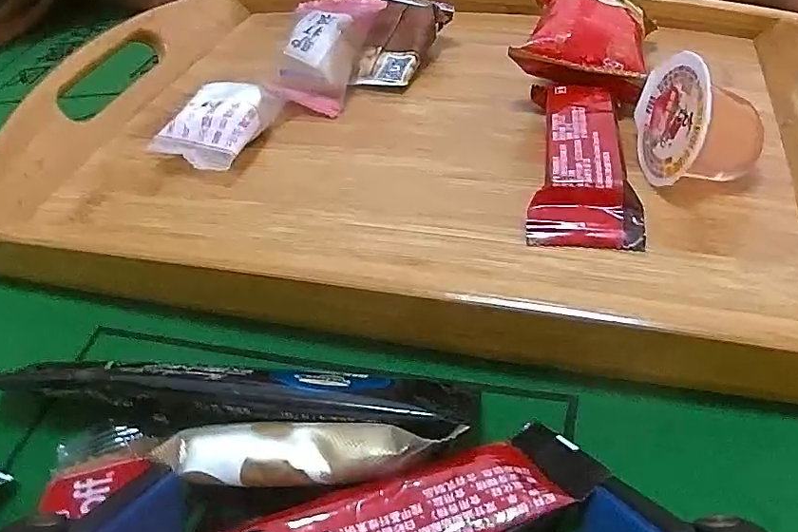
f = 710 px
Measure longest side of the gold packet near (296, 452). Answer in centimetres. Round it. around 6 cm
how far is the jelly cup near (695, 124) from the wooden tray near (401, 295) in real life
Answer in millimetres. Close to 111 mm.
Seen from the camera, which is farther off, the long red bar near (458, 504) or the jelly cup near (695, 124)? The jelly cup is further away.
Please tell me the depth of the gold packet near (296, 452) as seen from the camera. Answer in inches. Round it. Maybe 6 in.
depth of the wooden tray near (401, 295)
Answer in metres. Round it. 0.18 m or so.
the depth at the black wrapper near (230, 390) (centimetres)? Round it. That's 16 cm.
